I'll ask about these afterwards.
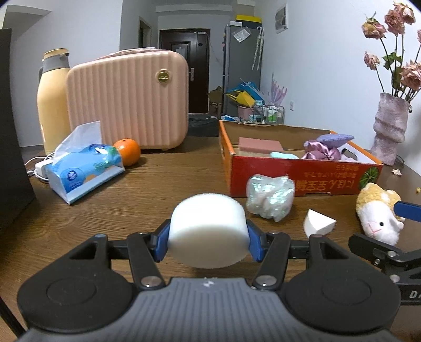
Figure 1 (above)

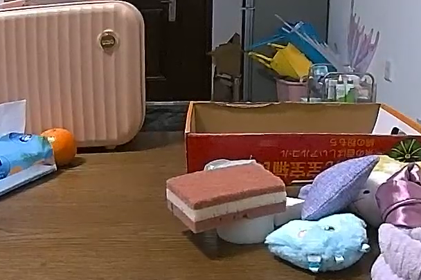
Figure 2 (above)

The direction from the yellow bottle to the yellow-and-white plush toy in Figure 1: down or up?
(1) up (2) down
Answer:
2
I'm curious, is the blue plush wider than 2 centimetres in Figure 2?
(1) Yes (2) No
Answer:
1
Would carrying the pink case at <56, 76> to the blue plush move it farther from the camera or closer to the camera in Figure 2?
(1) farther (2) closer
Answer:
2
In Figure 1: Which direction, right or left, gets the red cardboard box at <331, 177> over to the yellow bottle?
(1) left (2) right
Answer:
1
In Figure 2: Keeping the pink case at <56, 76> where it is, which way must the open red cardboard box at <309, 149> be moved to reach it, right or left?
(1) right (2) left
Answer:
2
